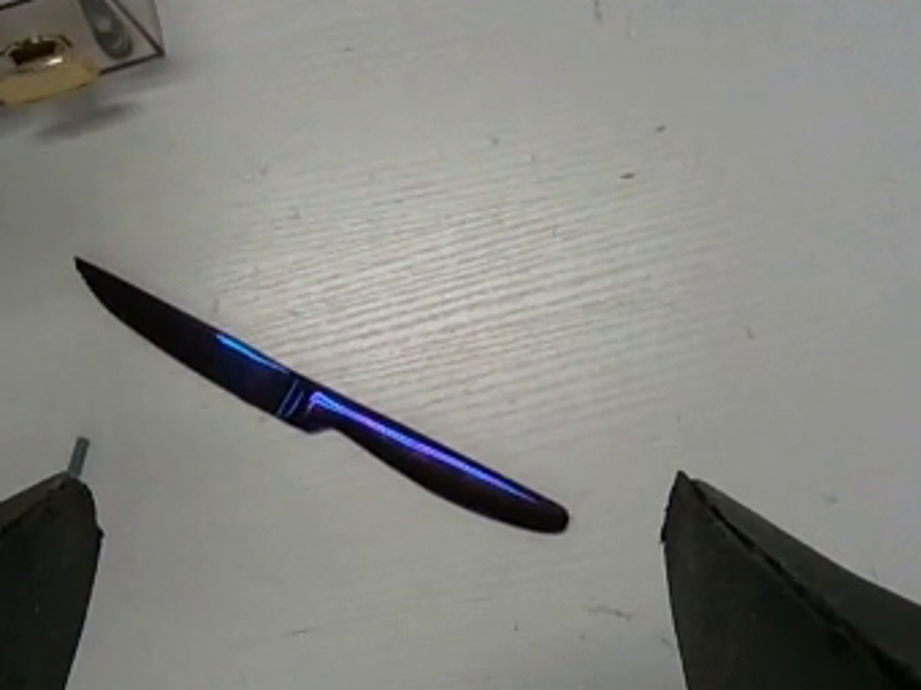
Euclidean distance to the blue knife from fingertips (cm): 25.5
